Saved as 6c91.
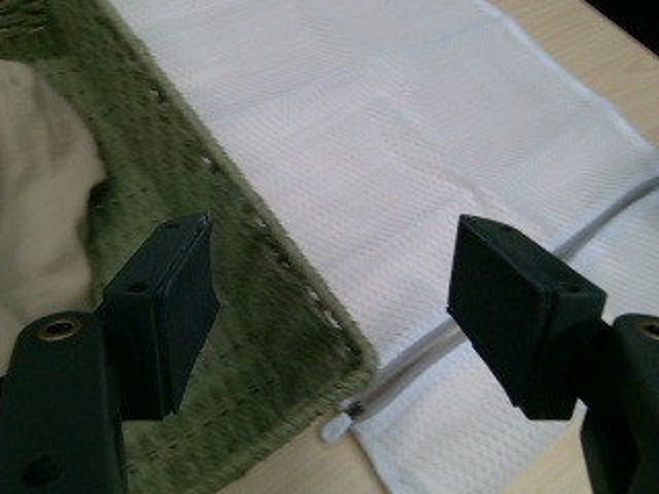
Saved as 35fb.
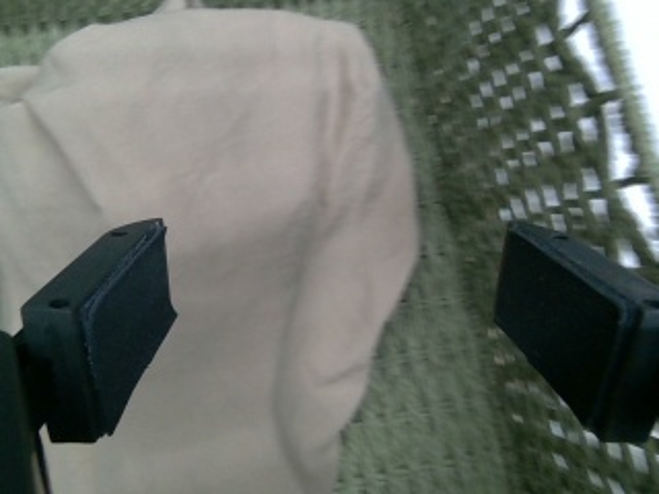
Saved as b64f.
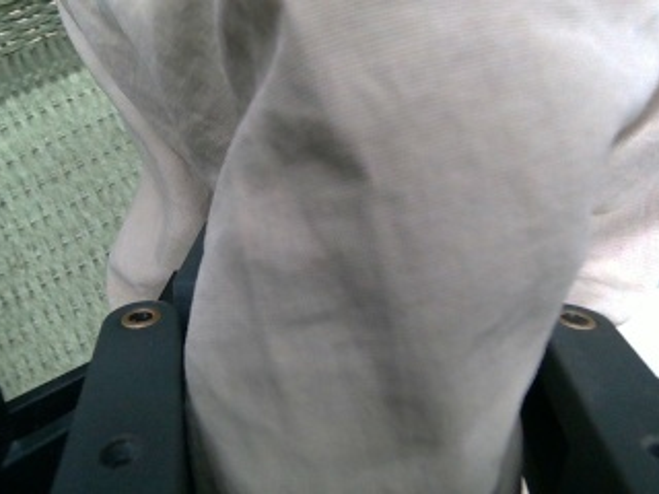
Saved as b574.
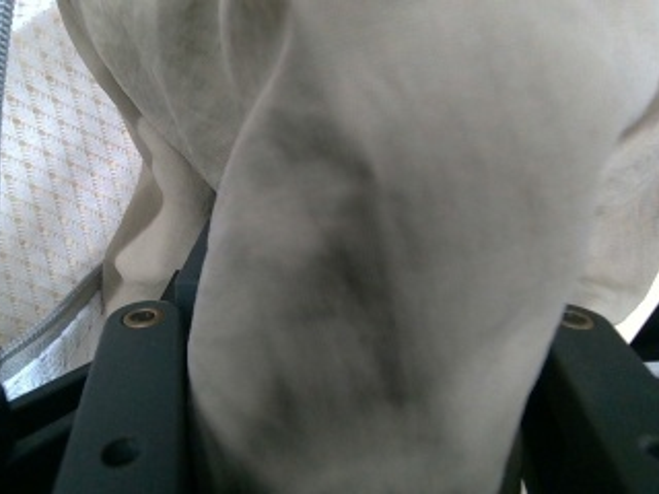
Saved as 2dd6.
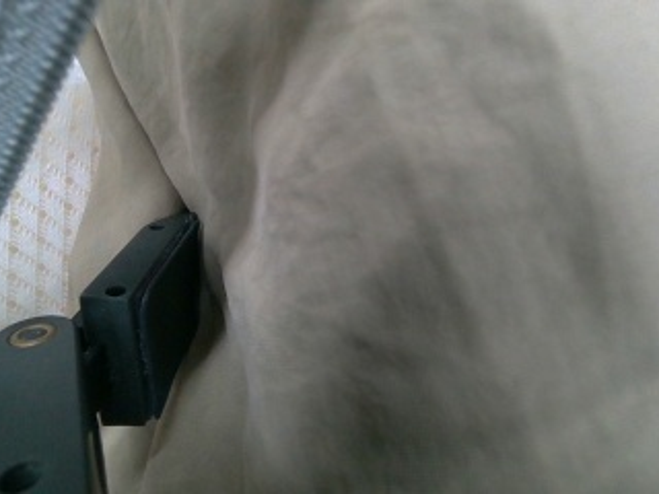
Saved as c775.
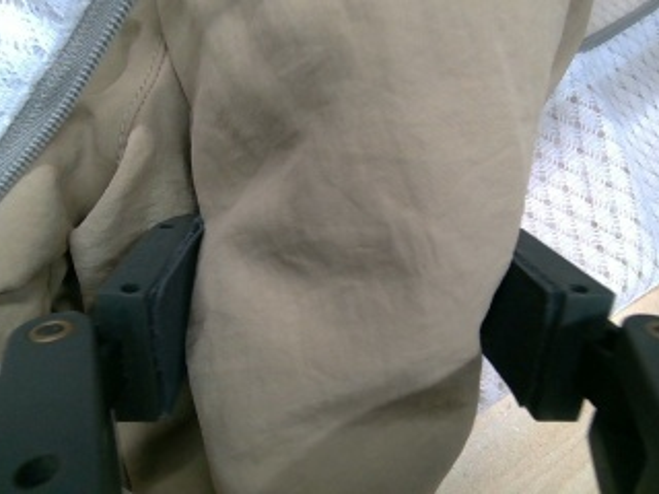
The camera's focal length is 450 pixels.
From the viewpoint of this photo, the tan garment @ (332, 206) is 0.060 m away.
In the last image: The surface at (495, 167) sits 0.061 m from the camera.
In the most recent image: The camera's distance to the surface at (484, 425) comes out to 0.122 m.
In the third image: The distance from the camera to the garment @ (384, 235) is 0.059 m.
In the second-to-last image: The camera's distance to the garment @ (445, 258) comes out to 0.056 m.
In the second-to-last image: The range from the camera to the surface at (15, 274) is 0.114 m.
